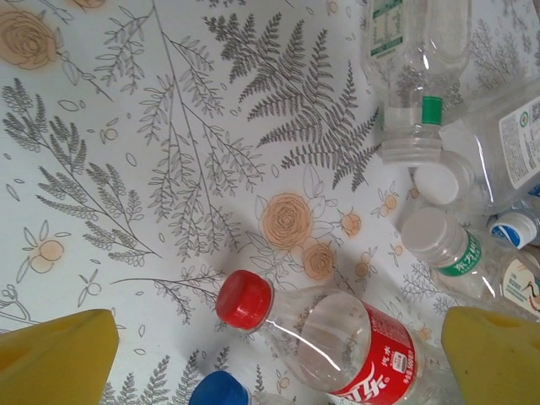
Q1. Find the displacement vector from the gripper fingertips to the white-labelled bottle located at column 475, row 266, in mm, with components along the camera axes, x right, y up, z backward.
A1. (154, -14, -157)

